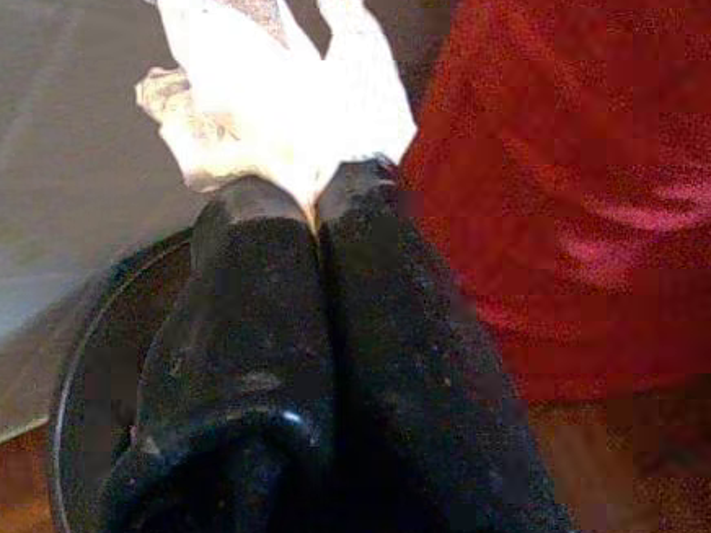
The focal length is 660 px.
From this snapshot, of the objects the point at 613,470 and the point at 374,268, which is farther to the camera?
the point at 613,470

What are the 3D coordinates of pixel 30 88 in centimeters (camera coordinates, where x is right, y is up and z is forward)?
(-13.1, 7.2, 24.9)

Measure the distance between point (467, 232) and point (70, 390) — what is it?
0.28 meters

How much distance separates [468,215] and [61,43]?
200 millimetres

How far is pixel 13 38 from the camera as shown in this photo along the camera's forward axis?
0.22m

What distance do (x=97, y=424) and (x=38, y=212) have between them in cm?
18.7

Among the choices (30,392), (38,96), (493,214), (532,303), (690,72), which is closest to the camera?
(690,72)

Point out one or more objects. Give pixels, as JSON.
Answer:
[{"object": "crumpled white tissue", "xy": [260, 70]}]

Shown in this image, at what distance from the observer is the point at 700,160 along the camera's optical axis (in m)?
0.23

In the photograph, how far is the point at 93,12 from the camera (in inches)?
9.03

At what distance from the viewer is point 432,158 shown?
0.32 metres

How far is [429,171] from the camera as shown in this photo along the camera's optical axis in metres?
0.33

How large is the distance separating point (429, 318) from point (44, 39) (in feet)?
0.74

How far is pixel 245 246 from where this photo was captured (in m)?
0.07

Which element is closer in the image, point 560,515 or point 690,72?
point 560,515

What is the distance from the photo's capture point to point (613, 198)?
0.27 m

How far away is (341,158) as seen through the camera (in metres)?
0.09

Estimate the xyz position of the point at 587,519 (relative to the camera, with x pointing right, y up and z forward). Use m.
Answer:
(0.224, -0.245, 0.669)
